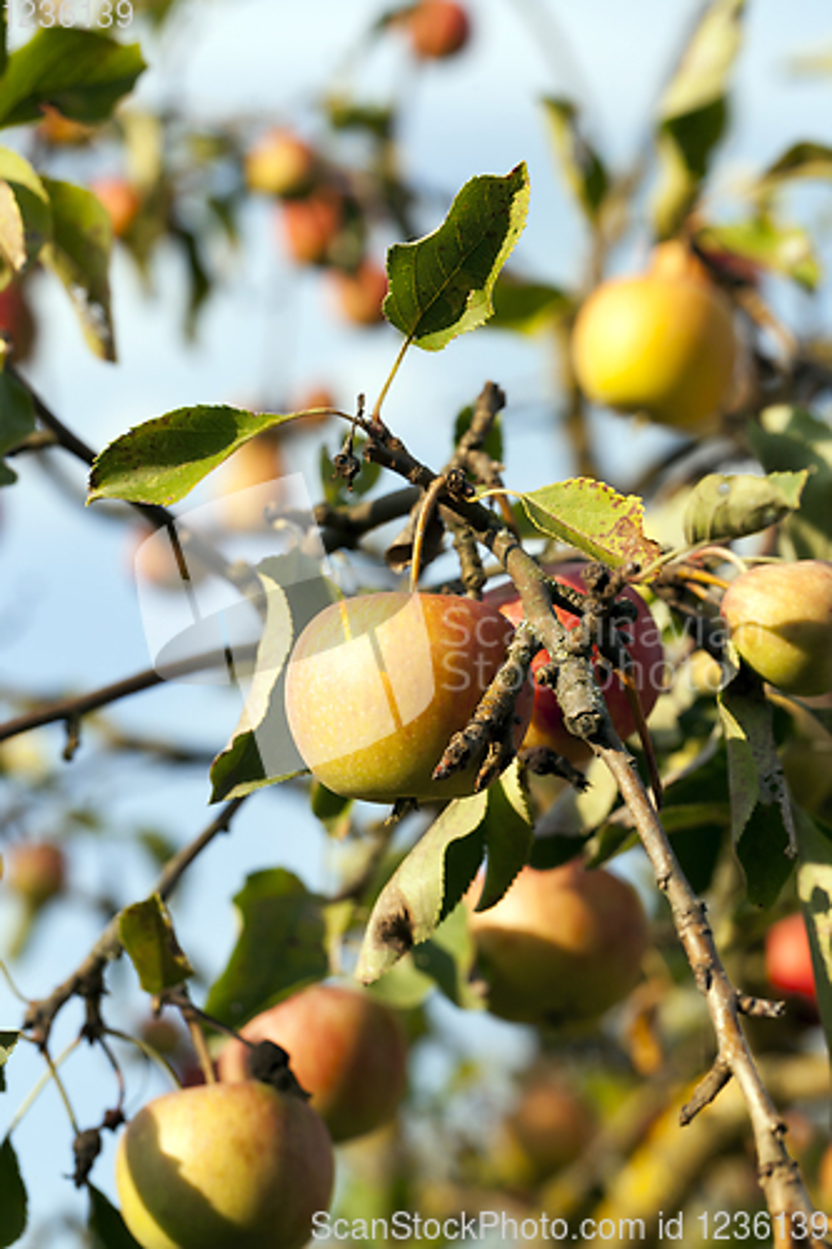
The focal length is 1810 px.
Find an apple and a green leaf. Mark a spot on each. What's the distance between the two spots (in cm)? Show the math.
Apple: pixel (393, 690), depth ≈ 48.9 cm
Green leaf: pixel (266, 690), depth ≈ 53.4 cm
Offset in the image plane ≈ 3.8 cm
Depth offset = 53.4 - 48.9 = 4.5 cm
Total distance = √(offset in the image plane² + depth offset²) = √(3.8² + 4.5²) = 5.9 cm
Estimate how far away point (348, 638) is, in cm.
49.8
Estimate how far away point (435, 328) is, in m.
0.505
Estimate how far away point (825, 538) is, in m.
0.693
